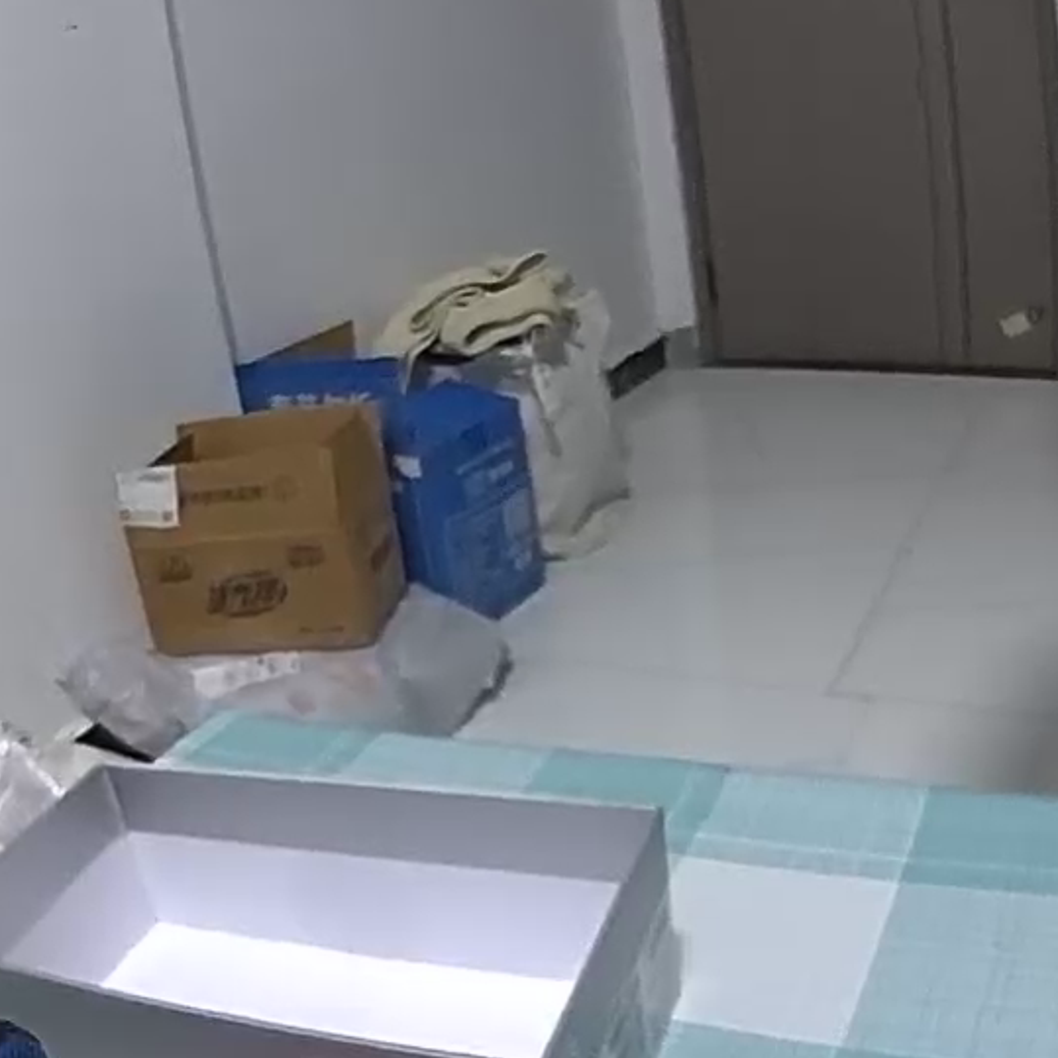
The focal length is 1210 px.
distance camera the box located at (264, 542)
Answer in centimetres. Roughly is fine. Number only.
122
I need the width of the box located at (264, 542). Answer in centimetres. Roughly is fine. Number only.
29
